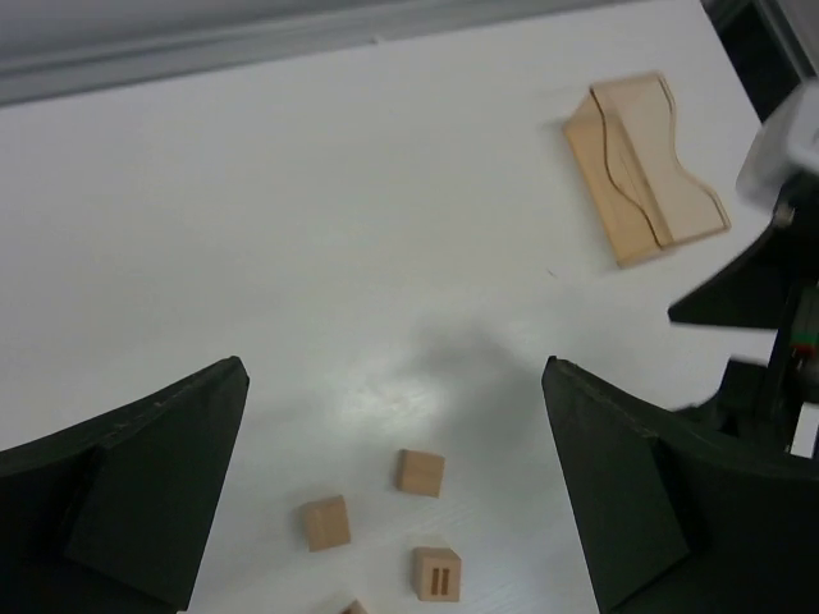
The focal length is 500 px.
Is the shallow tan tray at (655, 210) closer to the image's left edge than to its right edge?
No
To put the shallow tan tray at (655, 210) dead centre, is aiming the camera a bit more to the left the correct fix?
No
